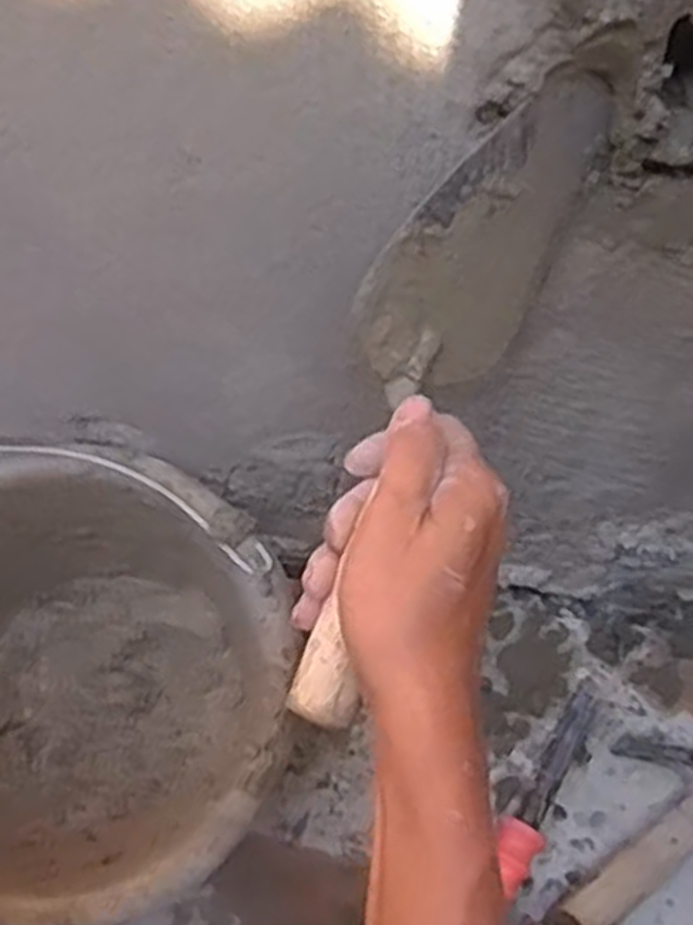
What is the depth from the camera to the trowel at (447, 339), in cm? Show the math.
Edge pixels: (577, 67), (289, 710)
Actual size across the line of sight ≈ 30.5 cm
Size in the image = √((577 − 289)² + (710 − 67)²) = 705 px
Focal length ≈ 1020 px
Distance from the camera = focal length × actual size ÷ size in the image = 1020 × 30.5 ÷ 705 = 44.1 cm
